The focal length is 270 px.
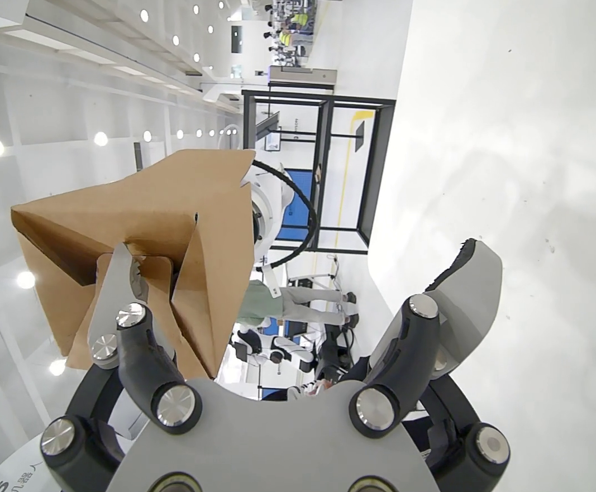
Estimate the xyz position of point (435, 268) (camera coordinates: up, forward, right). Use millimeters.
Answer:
(-36, 391, 192)

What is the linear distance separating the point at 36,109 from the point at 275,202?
13.954 ft

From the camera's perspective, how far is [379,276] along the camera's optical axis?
632 mm

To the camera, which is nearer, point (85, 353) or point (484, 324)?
point (484, 324)

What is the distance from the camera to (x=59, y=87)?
3.029m

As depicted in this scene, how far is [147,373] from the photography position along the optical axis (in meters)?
0.070

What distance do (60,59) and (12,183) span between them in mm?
1712

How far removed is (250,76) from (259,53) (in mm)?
502

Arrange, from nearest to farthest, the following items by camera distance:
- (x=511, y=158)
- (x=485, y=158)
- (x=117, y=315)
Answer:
1. (x=117, y=315)
2. (x=511, y=158)
3. (x=485, y=158)

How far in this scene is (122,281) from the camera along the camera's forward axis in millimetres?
98

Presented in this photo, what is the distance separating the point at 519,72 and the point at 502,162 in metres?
0.085

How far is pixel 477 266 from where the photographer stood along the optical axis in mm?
93

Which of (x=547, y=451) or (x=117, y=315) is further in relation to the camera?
(x=547, y=451)

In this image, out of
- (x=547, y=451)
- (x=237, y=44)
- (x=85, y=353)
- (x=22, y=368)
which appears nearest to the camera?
(x=85, y=353)

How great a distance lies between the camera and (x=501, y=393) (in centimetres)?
26.5

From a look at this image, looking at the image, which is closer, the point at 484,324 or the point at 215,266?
the point at 484,324

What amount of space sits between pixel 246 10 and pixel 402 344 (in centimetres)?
714.4

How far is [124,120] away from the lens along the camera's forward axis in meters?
4.125

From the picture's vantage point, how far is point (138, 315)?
0.274 feet

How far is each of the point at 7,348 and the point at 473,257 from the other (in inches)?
171.63

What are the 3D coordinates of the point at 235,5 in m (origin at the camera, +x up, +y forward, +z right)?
(5.092, 5.139, -1.347)

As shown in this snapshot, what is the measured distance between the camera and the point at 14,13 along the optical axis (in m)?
2.034

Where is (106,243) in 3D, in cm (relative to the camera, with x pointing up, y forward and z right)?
(0.0, 11.9, -9.0)
